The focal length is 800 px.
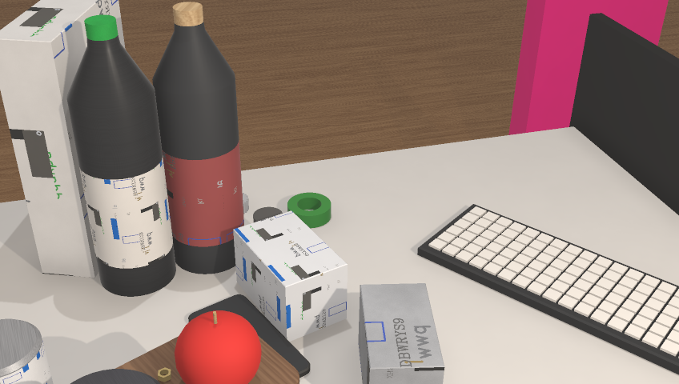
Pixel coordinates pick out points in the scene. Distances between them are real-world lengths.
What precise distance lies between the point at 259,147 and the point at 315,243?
5.536ft

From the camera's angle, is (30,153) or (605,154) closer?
(30,153)

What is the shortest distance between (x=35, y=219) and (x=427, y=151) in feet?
1.885

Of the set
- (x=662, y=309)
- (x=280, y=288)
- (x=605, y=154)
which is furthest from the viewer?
(x=605, y=154)

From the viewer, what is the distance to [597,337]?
2.809 feet

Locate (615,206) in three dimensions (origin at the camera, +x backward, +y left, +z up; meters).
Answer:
(-1.082, -0.374, -0.020)

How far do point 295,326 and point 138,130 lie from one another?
0.856 ft

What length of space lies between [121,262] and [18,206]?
268 mm

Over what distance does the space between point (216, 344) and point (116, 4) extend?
527 millimetres

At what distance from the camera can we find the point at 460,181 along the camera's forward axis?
3.723ft

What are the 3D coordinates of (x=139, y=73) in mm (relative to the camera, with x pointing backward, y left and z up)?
(-812, 203, 121)

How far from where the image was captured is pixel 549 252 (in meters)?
0.962

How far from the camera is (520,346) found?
84.6cm

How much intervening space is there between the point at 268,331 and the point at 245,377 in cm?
26.5

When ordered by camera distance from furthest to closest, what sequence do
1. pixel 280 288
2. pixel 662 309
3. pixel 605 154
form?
pixel 605 154 → pixel 662 309 → pixel 280 288

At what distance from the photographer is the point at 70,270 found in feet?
3.062

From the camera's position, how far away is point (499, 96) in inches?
113.35

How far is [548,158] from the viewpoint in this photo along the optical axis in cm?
119.3

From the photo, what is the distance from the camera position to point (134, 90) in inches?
31.42

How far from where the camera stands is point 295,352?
822 mm

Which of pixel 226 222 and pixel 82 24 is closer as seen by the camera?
pixel 82 24

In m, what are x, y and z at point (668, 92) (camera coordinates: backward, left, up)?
(-1.050, -0.433, 0.131)
